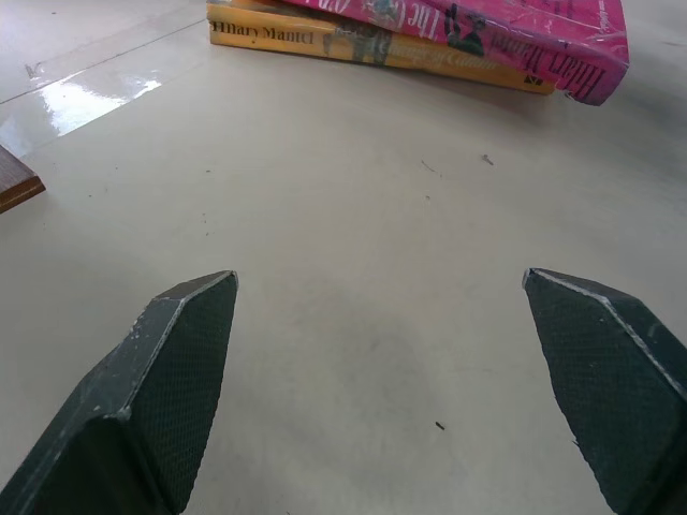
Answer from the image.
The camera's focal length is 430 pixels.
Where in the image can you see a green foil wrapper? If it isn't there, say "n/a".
n/a

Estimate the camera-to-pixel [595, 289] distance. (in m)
0.078 m

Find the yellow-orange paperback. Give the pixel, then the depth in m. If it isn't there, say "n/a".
[321, 42], 0.243 m

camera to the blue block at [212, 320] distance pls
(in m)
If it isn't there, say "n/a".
n/a

